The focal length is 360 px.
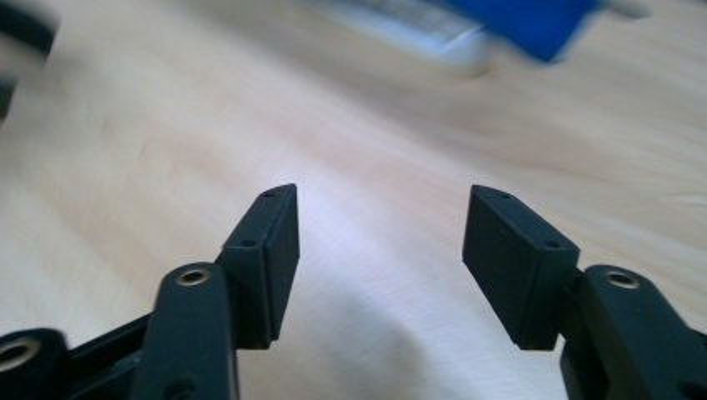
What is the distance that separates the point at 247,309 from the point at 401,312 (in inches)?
3.03

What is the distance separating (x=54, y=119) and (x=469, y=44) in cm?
23.8

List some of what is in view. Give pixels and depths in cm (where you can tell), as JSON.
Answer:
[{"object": "container", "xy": [417, 25], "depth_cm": 24.8}, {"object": "cloth", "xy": [532, 20]}]

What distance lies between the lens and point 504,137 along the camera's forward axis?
20.6cm

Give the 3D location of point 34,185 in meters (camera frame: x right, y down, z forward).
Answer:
(-0.139, -0.006, 0.157)

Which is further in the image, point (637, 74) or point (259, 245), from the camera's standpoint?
point (637, 74)

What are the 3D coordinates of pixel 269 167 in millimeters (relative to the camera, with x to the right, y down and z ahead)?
(-40, -15, 175)

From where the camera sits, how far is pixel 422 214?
0.542ft

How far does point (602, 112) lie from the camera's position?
0.759 feet

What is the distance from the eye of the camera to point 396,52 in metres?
0.234

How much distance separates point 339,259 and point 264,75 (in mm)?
133

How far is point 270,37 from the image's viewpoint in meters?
0.250

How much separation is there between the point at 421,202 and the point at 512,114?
3.90 inches

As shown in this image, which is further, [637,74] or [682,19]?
[682,19]

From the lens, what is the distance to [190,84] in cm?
21.0

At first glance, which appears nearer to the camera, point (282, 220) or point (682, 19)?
point (282, 220)

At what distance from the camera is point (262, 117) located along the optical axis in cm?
19.7

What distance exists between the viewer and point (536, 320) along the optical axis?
0.075 m
